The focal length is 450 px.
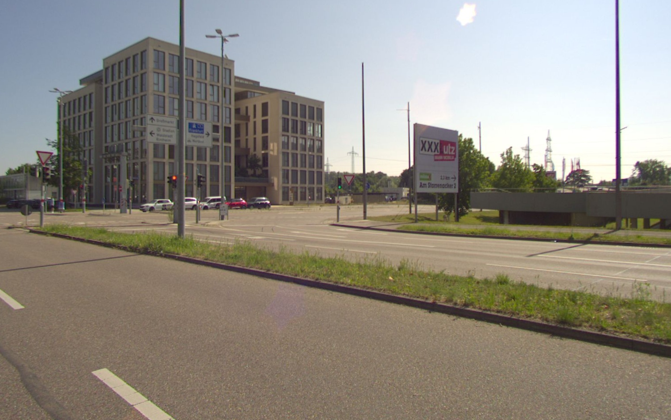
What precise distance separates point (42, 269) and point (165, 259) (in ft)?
8.36

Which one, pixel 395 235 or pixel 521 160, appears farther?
pixel 521 160

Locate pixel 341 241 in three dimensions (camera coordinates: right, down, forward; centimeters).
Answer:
(24, 119, 1802)

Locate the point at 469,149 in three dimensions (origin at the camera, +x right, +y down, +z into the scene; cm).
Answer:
(1251, -558, 4266)

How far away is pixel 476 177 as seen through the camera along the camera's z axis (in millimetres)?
43151

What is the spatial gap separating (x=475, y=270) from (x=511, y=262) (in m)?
1.69

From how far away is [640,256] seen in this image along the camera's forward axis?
1267 centimetres

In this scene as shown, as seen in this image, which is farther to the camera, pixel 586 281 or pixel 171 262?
pixel 171 262

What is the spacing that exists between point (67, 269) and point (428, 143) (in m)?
23.4

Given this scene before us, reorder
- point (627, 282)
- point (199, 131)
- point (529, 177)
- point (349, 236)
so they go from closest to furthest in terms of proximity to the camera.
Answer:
point (627, 282) < point (349, 236) < point (199, 131) < point (529, 177)

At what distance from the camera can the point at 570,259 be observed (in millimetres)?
11620

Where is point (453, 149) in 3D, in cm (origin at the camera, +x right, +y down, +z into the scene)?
(811, -412, 3116)

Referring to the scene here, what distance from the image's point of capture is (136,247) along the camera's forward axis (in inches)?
465

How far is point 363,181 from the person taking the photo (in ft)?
109

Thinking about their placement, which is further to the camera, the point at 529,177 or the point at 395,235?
the point at 529,177

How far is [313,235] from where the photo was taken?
70.9 ft

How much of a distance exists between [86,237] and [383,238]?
38.5 ft

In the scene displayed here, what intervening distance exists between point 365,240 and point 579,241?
306 inches

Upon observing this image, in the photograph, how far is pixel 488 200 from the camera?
3453 centimetres

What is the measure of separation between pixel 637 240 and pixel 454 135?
16.3 metres

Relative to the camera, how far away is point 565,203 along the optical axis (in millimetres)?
30340

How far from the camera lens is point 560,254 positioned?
12884 mm

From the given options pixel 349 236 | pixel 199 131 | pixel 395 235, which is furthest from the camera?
pixel 199 131
